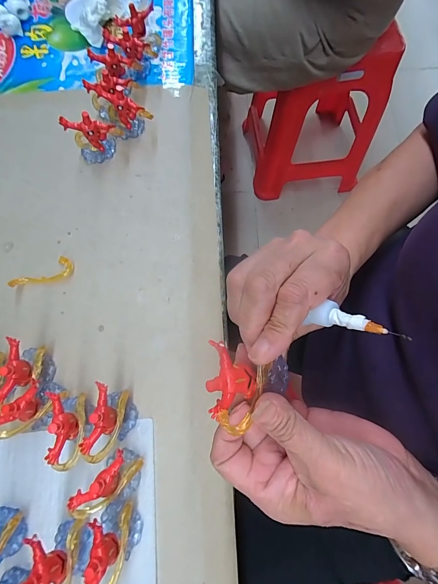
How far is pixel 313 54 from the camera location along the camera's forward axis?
2.187 feet

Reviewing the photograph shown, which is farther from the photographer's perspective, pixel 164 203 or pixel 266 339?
pixel 164 203

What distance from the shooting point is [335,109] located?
1.223m

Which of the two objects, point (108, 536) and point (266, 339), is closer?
point (266, 339)

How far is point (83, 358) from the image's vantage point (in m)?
0.281

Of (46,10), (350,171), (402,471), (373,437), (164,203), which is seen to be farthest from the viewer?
(350,171)

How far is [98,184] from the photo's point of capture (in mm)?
332

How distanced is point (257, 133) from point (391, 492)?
3.761 feet

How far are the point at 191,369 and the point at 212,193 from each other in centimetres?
19.3

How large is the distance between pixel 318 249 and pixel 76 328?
0.231 m

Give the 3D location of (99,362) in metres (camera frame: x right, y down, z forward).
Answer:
(-0.110, 0.066, 0.279)

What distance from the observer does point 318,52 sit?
2.175ft

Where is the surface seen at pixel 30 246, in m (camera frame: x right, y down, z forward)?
(-0.194, -0.047, 0.311)

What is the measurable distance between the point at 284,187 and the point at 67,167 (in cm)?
94.2

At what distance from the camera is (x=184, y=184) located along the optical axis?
337 mm

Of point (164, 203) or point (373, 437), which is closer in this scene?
point (373, 437)

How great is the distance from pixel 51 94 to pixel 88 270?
24.0 centimetres

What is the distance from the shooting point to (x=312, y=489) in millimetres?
168

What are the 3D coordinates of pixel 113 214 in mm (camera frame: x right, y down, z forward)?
(-112, -81, 319)

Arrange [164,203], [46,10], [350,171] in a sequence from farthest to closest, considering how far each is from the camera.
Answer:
[350,171]
[46,10]
[164,203]

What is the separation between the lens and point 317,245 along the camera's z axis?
191mm

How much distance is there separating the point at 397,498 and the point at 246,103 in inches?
52.04

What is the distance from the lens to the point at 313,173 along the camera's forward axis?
1.055 metres
